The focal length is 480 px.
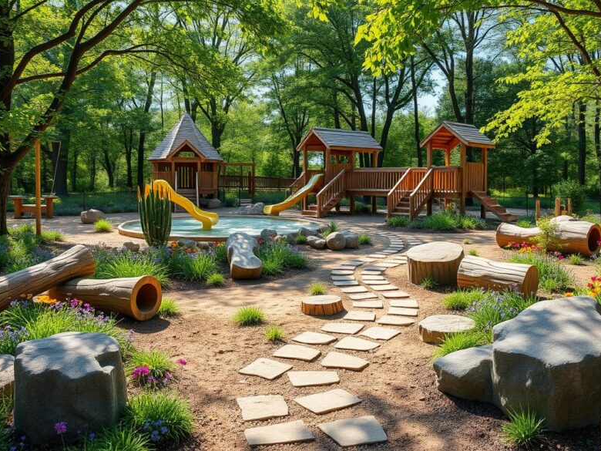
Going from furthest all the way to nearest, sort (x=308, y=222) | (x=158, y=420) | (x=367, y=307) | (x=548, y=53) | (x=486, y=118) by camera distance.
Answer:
1. (x=486, y=118)
2. (x=308, y=222)
3. (x=548, y=53)
4. (x=367, y=307)
5. (x=158, y=420)

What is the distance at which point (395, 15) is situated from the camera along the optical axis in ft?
17.0

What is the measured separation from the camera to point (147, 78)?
29.1 m

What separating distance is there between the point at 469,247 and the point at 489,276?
4.90 metres

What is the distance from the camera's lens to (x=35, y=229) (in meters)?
14.2

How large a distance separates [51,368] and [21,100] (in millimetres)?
29607

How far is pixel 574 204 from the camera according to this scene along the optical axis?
16.4m

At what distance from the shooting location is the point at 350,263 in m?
9.14

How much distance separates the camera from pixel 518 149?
31875mm

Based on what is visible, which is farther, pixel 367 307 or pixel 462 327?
pixel 367 307

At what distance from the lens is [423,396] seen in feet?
11.8

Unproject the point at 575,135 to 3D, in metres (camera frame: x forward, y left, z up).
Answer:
(33.65, -19.92, 6.51)

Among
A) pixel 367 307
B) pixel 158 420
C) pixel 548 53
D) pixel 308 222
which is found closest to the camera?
pixel 158 420

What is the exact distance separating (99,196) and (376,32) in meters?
29.6

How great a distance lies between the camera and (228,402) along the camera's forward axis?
3603mm

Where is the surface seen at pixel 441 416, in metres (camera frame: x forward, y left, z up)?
(3.30, -0.99, -1.34)

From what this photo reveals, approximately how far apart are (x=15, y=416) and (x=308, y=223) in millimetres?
13520

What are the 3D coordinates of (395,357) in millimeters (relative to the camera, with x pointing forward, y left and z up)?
(4453, -897, -1239)

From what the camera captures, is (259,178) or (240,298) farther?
(259,178)

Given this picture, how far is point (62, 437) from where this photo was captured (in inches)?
113

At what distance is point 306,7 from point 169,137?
11.7m

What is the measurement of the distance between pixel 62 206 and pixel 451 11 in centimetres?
2234
